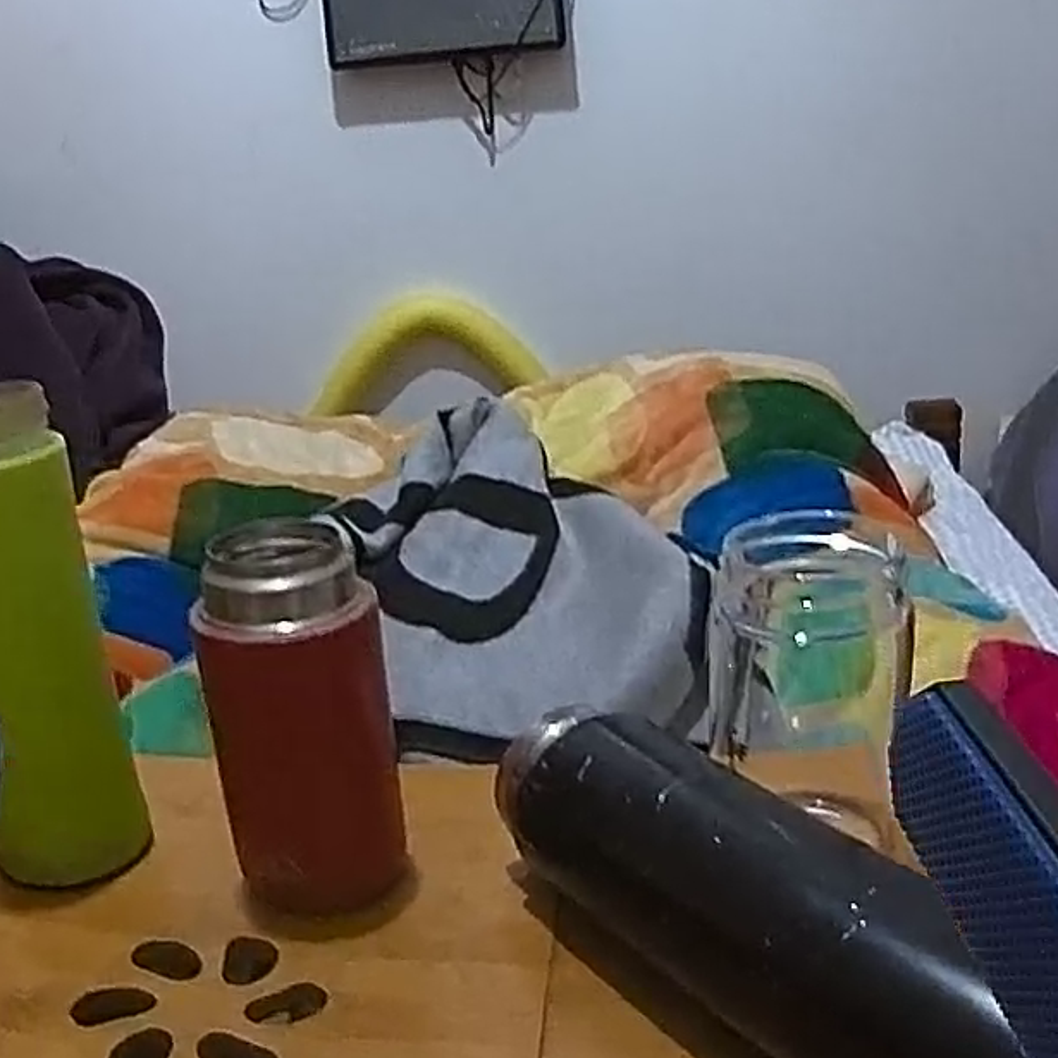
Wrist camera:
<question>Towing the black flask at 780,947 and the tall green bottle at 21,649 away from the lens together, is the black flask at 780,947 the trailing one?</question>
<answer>yes</answer>
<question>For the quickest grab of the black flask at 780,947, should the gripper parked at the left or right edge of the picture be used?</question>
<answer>right</answer>
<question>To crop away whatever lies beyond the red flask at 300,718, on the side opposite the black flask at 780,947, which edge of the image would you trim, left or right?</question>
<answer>left</answer>
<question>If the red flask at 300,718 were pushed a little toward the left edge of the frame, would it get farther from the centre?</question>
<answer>yes</answer>
